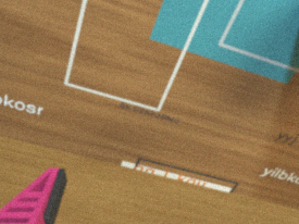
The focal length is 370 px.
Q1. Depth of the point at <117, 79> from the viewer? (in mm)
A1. about 237 millimeters

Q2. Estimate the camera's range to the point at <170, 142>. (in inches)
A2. about 10.7 inches

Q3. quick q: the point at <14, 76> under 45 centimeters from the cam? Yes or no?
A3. yes

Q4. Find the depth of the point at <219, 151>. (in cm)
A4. about 27.3 centimeters

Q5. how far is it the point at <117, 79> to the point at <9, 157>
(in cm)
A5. about 147.4 centimeters

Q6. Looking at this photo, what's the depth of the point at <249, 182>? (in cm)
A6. about 29.3 centimeters

